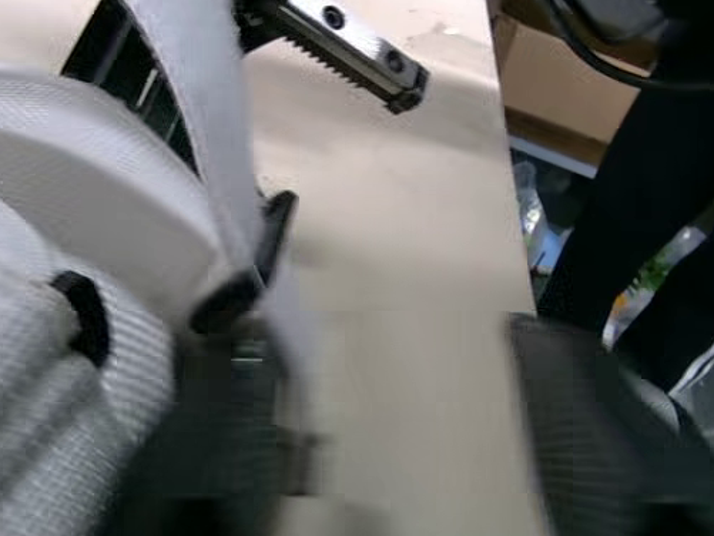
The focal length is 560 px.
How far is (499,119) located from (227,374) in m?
0.241

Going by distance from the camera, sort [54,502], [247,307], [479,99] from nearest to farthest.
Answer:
[54,502], [247,307], [479,99]

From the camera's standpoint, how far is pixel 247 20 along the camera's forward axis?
147 millimetres

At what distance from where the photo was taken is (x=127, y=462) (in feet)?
0.209

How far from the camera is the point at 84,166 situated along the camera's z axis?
93 millimetres

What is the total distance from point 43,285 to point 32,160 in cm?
2.6

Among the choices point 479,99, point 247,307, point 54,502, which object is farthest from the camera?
point 479,99

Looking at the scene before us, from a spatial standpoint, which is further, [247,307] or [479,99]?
[479,99]

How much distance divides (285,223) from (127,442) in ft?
0.219

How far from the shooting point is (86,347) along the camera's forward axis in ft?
0.255

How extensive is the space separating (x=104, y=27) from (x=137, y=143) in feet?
0.098

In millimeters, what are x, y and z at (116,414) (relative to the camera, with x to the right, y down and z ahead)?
(-31, 19, 70)

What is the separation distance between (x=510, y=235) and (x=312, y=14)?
4.10 inches

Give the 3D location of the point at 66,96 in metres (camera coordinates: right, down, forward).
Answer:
(-0.051, -0.030, 0.098)

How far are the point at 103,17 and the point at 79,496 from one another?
3.70 inches

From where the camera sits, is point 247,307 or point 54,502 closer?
point 54,502

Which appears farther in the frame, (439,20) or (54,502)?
(439,20)

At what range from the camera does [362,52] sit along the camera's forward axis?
14.3 centimetres

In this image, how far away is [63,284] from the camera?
0.082 m

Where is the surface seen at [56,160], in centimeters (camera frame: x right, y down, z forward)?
(-5.0, -1.8, 9.2)

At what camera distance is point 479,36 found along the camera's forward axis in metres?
0.367

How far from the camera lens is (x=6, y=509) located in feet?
0.176

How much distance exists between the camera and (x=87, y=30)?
10.9 cm
